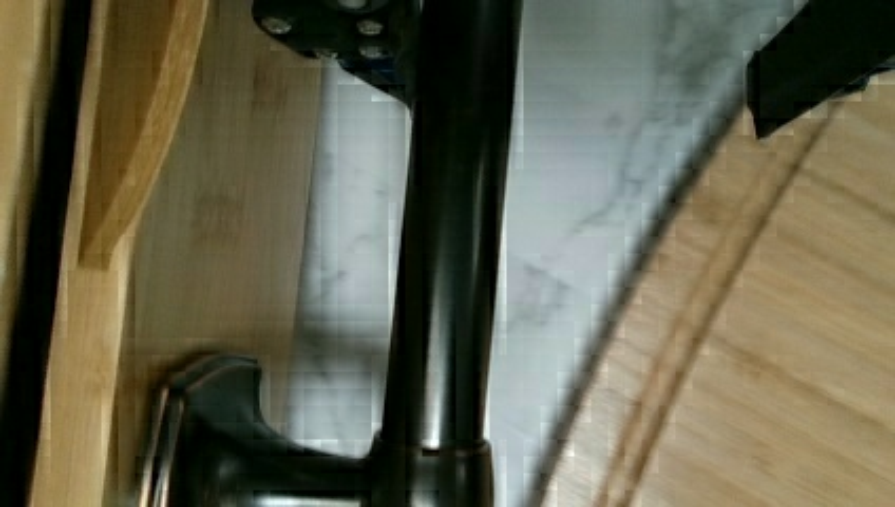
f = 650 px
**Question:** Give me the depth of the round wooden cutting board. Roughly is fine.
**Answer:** 20 centimeters

